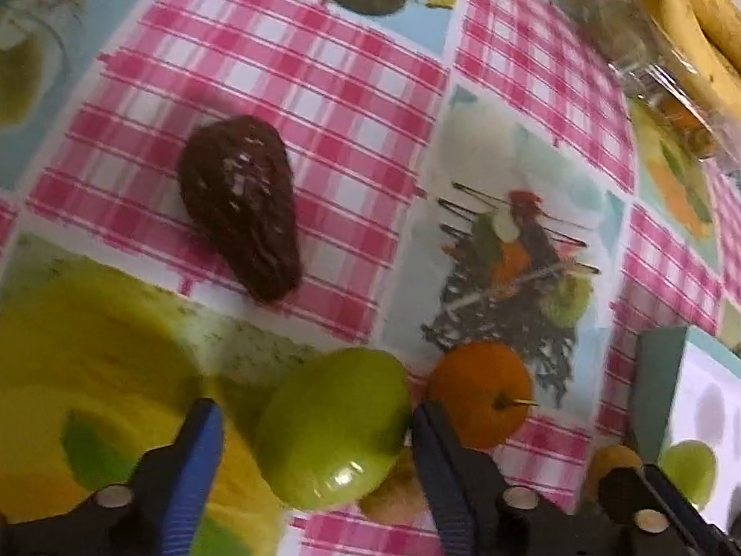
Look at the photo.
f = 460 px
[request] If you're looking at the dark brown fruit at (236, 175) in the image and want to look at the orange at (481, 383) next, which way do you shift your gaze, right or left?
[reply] Right
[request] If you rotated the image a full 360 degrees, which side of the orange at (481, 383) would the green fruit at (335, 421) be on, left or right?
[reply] Left
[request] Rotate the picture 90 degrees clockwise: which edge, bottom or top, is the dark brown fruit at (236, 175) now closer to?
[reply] Top
